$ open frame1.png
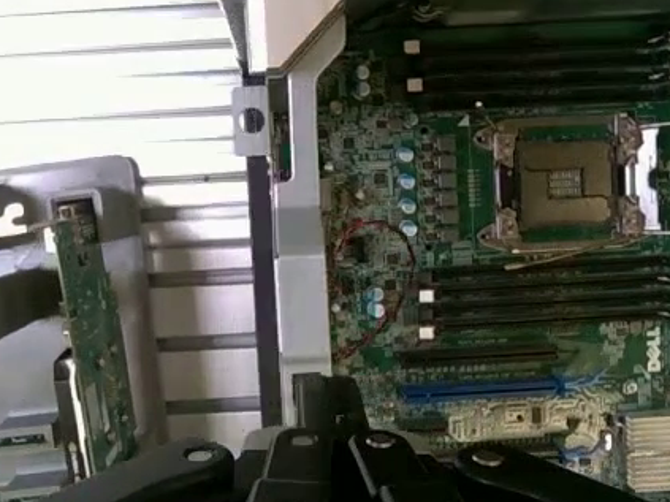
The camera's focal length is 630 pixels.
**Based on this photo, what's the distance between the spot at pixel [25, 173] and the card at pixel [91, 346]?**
Best guess: 4.8 in.

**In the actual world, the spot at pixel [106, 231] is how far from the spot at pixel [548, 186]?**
Estimated: 9.8 in.

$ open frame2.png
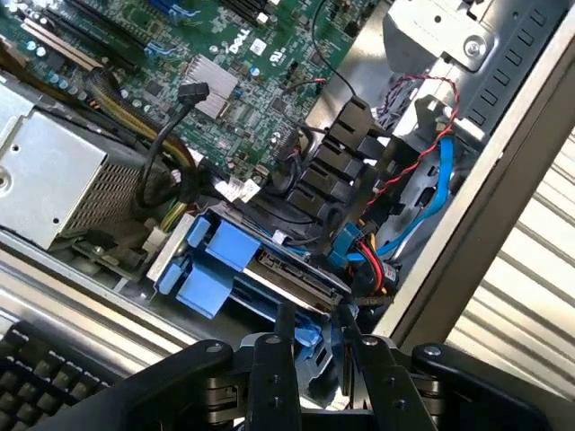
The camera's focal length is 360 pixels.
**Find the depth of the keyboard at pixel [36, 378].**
Approximately 12.8 in.

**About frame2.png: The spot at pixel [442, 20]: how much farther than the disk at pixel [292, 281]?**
2.1 in more distance.

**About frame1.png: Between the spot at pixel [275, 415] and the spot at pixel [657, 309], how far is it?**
Just about 9.0 in.

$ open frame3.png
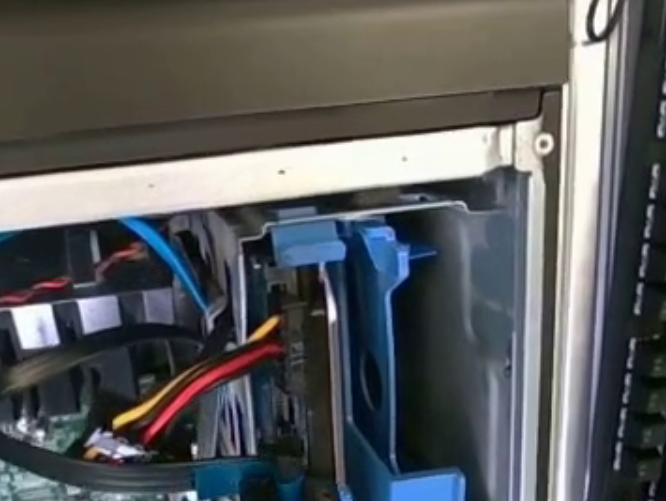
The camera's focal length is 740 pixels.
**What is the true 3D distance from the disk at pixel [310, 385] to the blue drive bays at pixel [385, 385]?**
Somewhere around 1.6 in.

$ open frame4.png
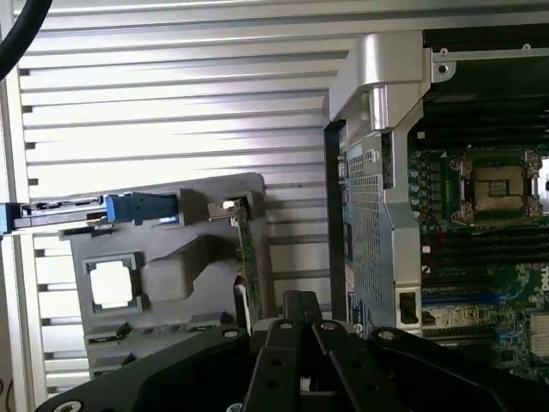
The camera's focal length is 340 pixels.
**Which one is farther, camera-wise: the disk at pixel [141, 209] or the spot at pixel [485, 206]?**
Farther: the spot at pixel [485, 206]

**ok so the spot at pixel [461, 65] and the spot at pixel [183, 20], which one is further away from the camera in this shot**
I think the spot at pixel [183, 20].

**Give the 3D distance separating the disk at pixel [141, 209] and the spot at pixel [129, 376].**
Roughly 7.1 in in a straight line.

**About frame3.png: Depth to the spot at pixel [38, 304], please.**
The depth is 8.4 in.

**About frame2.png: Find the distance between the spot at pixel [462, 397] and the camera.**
The depth is 3.7 in.

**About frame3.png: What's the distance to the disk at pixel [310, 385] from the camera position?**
I'd say 7.7 in.

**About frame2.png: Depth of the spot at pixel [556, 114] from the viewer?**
Its depth is about 8.5 in.

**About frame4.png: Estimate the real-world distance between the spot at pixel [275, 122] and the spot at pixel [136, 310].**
roughly 9.9 in

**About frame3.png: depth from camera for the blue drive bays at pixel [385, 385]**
About 9.0 in from the camera.

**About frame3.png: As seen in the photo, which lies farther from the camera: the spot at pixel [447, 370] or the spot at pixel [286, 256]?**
The spot at pixel [447, 370] is further.

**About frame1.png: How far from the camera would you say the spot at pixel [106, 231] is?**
Roughly 13.0 in.

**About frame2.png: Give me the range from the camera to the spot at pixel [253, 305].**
It's 9.6 in away.

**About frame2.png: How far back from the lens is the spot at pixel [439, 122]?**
Approximately 9.4 in.

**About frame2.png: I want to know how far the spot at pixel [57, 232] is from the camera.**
It's about 7.5 in away.

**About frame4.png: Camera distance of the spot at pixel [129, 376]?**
3.2 in from the camera.

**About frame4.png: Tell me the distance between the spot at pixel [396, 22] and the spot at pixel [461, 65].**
Roughly 7.1 in.

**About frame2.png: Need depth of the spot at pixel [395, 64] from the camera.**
Depth: 12.4 in.

